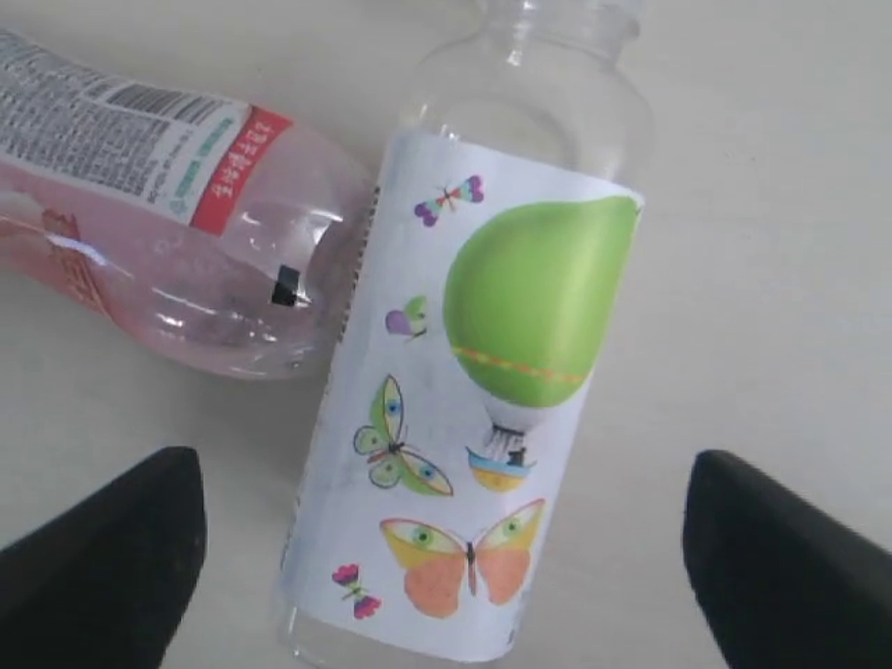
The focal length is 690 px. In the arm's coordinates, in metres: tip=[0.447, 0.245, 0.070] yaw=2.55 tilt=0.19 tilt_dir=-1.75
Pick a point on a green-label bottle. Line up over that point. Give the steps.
Green-label bottle: at (481, 404)
Where the gripper would land: (459, 436)
Gap right in the image ≈ 0.004 m
Gap up in the image ≈ 0.006 m
Image right, in the arm's axes = (cos(yaw), sin(yaw)) = (cos(2.55), sin(2.55)) = (-0.830, 0.558)
Image up, in the arm's axes = (-sin(yaw), cos(yaw)) = (-0.558, -0.830)
Move = gap right * image right + gap up * image up = 0.004 * (-0.830, 0.558) + 0.006 * (-0.558, -0.830) = (-0.007, -0.003) m
New position = tip + move = (0.447, 0.245) + (-0.007, -0.003) = (0.440, 0.242) m
Distance to move = sqrt((-0.007)^2 + (-0.003)^2) = 0.008 m
Lined up to begin with (within 0.02 m)? 0.008 < 0.02, so yes
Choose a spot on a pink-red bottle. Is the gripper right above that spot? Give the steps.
Pink-red bottle: at (167, 239)
Where the gripper would land: (459, 436)
Gap right in the image ≈ -0.066 m
Gap up in the image ≈ 0.040 m
Image right, in the arm's axes = (cos(yaw), sin(yaw)) = (cos(2.55), sin(2.55)) = (-0.830, 0.558)
Image up, in the arm's axes = (-sin(yaw), cos(yaw)) = (-0.558, -0.830)
Move = gap right * image right + gap up * image up = -0.066 * (-0.830, 0.558) + 0.040 * (-0.558, -0.830) = (0.032, -0.070) m
New position = tip + move = (0.447, 0.245) + (0.032, -0.070) = (0.479, 0.175) m
Distance to move = sqrt(0.032^2 + (-0.070)^2) = 0.077 m
Lined up (within 0.02 m)? 0.077 >= 0.02, so no
